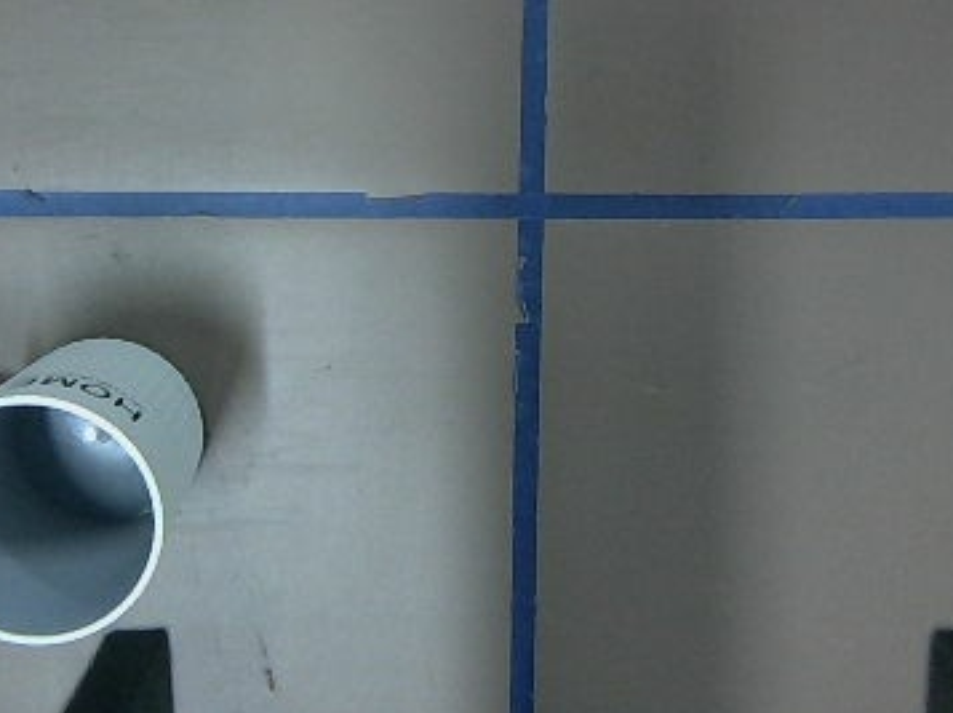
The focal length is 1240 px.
fingertip plane to the cup ... 31.2 cm
the cup L-R distance from jaws ... 17.6 cm left
